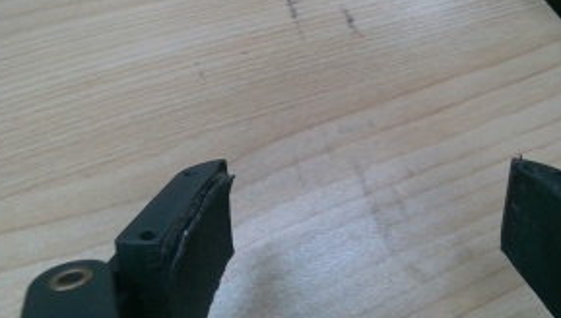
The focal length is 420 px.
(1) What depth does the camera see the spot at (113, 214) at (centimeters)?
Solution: roughly 14.5 cm
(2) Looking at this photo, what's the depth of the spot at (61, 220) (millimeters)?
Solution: roughly 146 mm
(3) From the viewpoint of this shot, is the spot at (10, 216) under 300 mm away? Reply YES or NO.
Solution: YES
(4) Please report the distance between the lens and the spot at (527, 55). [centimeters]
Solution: roughly 15.5 cm
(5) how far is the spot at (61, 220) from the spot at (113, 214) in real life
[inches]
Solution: roughly 0.7 in
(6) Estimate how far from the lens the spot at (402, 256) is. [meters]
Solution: roughly 0.128 m
